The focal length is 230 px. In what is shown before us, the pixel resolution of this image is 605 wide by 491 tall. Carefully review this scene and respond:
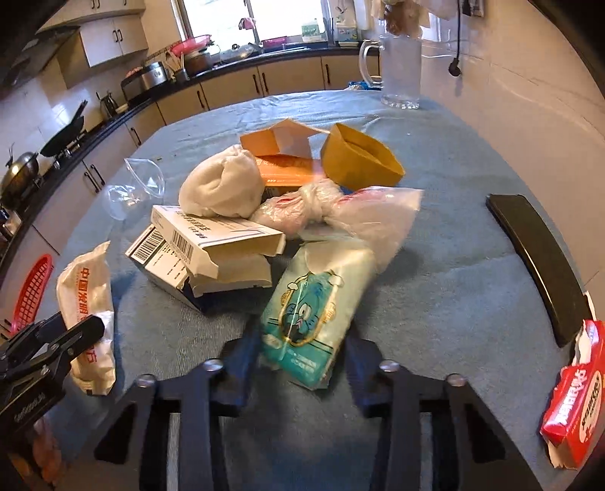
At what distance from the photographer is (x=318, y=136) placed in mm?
270

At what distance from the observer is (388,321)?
12.5 centimetres

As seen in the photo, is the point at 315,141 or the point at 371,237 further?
the point at 315,141

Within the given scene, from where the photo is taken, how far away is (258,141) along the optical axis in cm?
18.9

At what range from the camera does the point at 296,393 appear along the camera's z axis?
109 mm

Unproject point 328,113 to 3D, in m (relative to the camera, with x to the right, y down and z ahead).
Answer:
(0.049, -0.245, 0.325)

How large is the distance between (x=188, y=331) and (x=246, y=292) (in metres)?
0.05

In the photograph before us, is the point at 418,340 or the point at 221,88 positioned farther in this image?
the point at 221,88

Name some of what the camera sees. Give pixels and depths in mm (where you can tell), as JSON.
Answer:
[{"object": "knotted clear plastic bag", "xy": [340, 212]}, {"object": "flat black slab", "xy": [537, 257]}, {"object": "torn red-and-white carton", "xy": [575, 397]}, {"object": "mustard-yellow paper bowl", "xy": [359, 159], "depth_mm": 149}, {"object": "white crumpled wad", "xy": [223, 185], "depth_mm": 128}, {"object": "open orange cardboard box", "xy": [284, 159], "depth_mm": 199}]

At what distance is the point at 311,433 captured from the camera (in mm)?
94

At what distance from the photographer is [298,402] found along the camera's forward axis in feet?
0.34

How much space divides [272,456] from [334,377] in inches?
2.23

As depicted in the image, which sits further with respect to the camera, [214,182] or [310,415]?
[214,182]

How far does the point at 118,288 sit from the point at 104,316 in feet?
0.12

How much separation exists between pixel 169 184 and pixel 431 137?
364 mm

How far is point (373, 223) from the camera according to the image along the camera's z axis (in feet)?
0.40

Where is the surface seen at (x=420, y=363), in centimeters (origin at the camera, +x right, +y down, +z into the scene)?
(6.8, 5.7, 10.7)

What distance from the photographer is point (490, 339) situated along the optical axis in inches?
4.06
